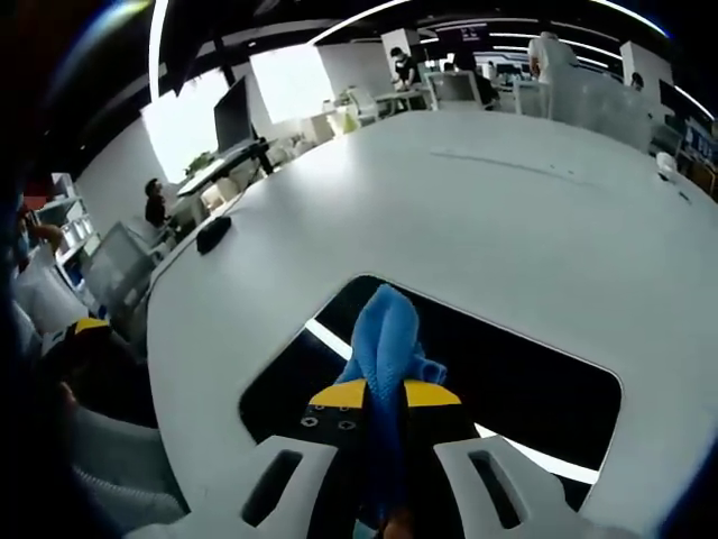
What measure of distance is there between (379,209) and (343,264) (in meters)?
0.10

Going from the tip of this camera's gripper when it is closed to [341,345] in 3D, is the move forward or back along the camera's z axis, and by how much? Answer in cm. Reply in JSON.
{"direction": "forward", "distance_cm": 2.9}

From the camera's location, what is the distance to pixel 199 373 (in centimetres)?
16.9

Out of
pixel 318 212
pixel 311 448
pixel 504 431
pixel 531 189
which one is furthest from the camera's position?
pixel 318 212

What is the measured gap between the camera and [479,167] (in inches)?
12.24

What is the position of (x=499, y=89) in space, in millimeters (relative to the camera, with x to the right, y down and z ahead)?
(1265, -1866, 1568)

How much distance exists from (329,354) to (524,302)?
143 millimetres

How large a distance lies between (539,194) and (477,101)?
183.7cm

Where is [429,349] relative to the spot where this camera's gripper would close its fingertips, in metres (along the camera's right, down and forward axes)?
(0.023, -0.009, 0.011)

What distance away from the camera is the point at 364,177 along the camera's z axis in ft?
1.22

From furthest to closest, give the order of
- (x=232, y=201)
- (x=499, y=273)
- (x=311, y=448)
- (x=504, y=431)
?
1. (x=232, y=201)
2. (x=499, y=273)
3. (x=504, y=431)
4. (x=311, y=448)

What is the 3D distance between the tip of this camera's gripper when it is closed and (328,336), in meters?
0.06

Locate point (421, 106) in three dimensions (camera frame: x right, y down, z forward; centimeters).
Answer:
(81.6, -290.2, 325.7)

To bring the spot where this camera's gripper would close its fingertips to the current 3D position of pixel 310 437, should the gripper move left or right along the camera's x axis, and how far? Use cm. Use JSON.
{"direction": "left", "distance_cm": 3.1}

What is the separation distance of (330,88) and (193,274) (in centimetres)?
540.2

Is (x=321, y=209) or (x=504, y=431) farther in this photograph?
(x=321, y=209)

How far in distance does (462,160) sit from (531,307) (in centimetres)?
29.8

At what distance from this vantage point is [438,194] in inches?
10.81

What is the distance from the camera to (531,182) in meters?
0.26

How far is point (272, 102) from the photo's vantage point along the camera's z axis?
11.286 feet

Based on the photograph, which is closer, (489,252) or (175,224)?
(489,252)

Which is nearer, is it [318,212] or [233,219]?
[318,212]

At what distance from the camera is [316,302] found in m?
0.20

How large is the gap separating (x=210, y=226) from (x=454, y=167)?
0.45 metres

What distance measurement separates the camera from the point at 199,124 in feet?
8.06

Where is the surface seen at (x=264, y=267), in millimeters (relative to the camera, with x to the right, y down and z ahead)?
(-128, -9, 257)

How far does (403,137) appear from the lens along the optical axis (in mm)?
524
